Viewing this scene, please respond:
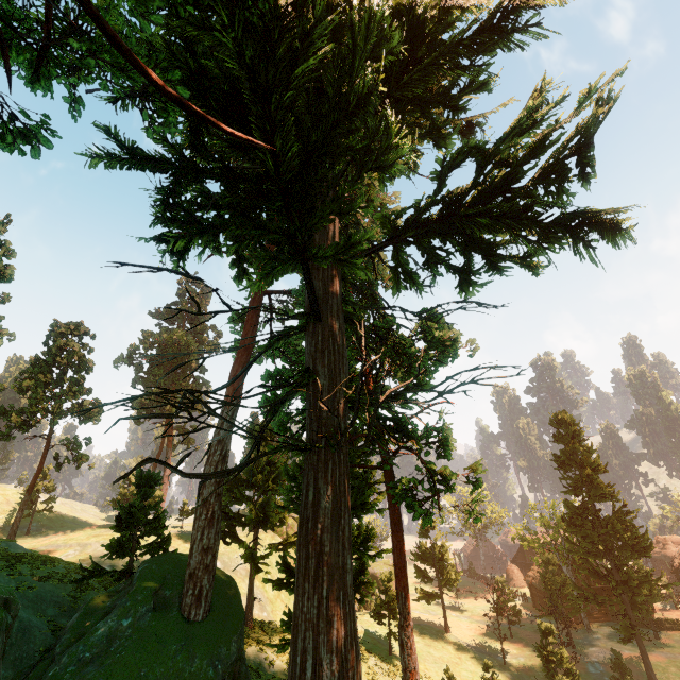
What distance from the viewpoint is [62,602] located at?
20.0m

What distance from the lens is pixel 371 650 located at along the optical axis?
29.8 metres

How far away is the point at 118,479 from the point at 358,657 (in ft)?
21.3

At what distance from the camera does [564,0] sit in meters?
11.8

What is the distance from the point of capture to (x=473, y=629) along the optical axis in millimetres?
42719

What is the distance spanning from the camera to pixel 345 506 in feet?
29.5

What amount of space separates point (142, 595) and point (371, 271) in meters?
21.2

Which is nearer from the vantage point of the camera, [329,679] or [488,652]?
[329,679]

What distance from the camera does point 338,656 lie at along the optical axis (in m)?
7.26

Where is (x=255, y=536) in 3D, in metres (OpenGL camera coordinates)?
(-7.38, -17.13, -29.70)

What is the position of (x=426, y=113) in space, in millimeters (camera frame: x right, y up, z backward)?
(3480, 9116, -13664)

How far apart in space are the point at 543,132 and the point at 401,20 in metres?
6.53

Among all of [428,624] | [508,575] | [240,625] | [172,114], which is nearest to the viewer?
[172,114]

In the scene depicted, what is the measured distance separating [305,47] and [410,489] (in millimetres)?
14118

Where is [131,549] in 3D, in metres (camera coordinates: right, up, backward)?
(-13.16, -13.23, -21.44)

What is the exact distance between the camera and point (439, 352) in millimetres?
17516

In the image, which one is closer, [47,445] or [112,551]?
[112,551]

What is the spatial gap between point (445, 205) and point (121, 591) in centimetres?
2590

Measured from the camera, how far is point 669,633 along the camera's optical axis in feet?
126

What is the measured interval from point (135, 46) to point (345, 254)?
638 cm

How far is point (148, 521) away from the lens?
2270 centimetres

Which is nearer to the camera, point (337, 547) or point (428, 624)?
point (337, 547)

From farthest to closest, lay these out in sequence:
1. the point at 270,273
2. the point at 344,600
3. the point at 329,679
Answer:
the point at 270,273 > the point at 344,600 > the point at 329,679
